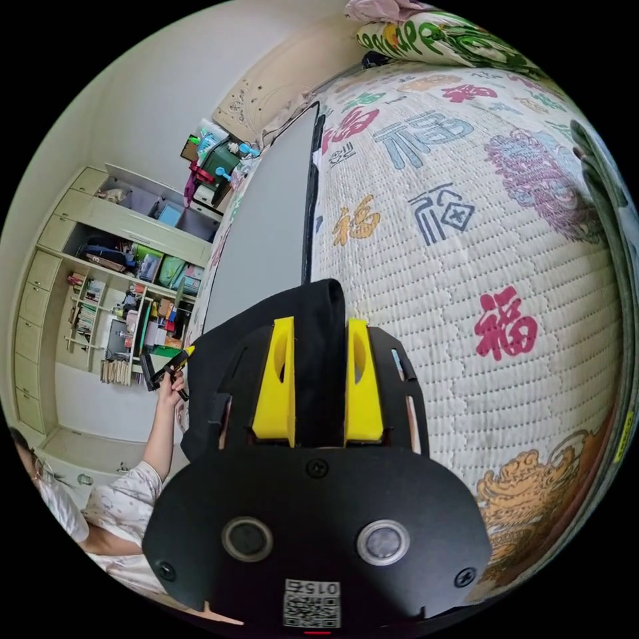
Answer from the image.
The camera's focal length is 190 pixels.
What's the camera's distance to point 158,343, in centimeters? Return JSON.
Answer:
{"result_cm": 300.6}
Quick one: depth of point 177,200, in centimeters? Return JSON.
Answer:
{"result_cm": 283.8}
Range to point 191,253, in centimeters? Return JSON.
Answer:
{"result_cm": 324.6}
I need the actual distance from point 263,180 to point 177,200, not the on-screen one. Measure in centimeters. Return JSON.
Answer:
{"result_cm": 400.4}
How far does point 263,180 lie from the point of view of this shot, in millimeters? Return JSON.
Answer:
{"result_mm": 807}
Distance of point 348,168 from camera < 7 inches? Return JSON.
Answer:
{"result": false}
